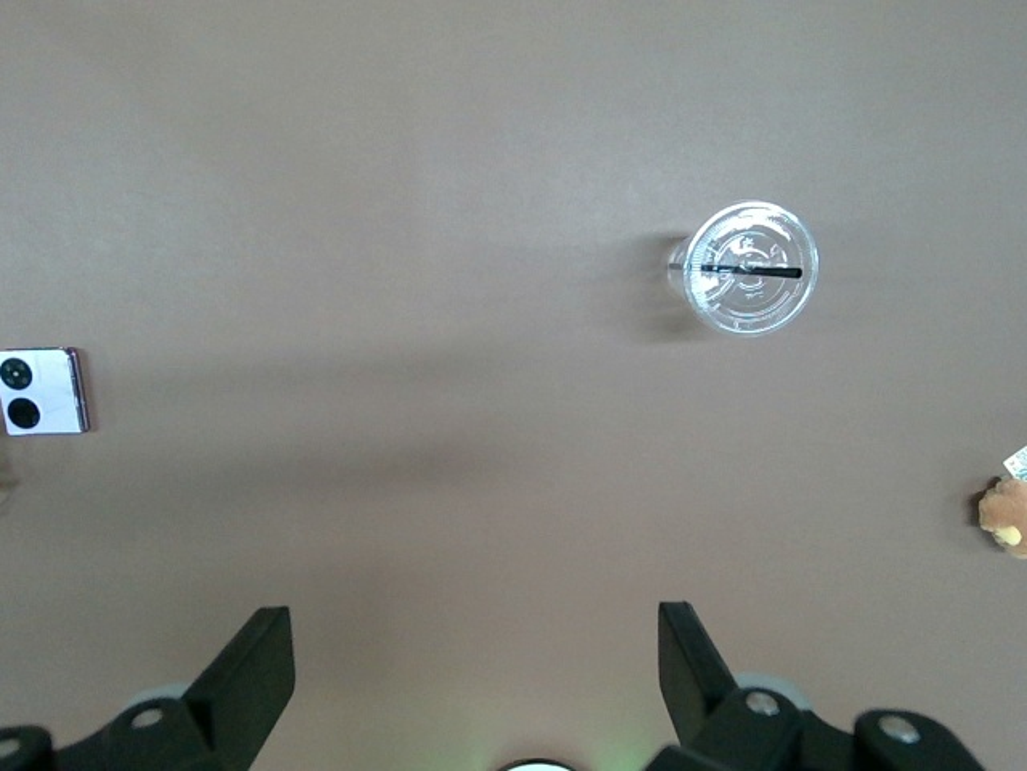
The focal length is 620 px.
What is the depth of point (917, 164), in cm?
56.3
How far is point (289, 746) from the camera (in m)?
0.699
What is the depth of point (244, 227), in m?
0.587
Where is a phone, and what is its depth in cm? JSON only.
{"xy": [40, 394], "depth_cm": 60.4}
